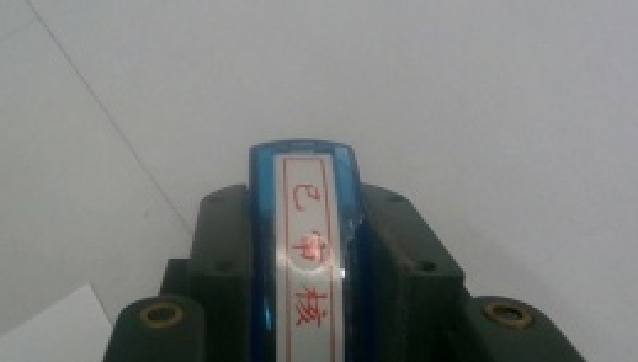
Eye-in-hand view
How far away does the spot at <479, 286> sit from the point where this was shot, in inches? 6.1 inches
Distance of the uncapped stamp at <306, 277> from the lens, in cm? 8.4 centimeters
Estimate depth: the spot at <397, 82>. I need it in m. 0.184 meters
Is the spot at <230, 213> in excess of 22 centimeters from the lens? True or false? false
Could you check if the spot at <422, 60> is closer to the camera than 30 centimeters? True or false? true
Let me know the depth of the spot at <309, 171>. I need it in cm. 9.2 centimeters
